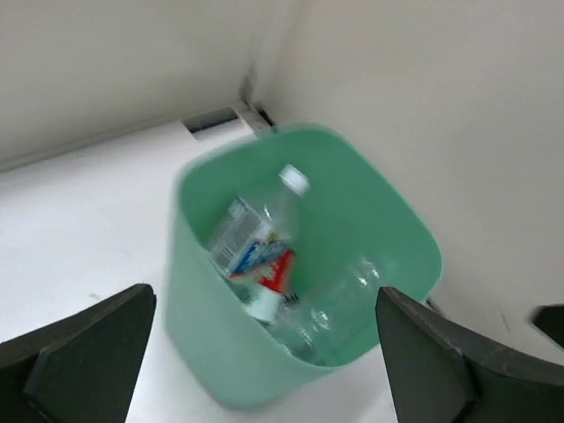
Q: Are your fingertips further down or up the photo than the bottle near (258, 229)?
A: down
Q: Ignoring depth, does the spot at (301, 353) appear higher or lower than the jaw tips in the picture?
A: lower
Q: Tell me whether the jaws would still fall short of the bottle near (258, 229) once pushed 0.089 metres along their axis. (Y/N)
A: Y
